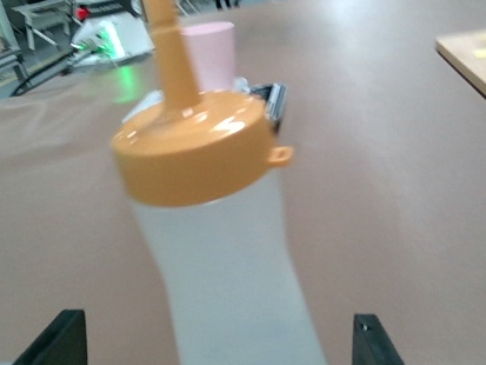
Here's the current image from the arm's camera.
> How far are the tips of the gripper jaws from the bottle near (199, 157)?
The bottle is 7.1cm away.
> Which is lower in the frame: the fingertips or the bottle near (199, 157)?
In the frame, the fingertips appear lower than the bottle near (199, 157).
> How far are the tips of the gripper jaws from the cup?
The cup is 43.8cm away.
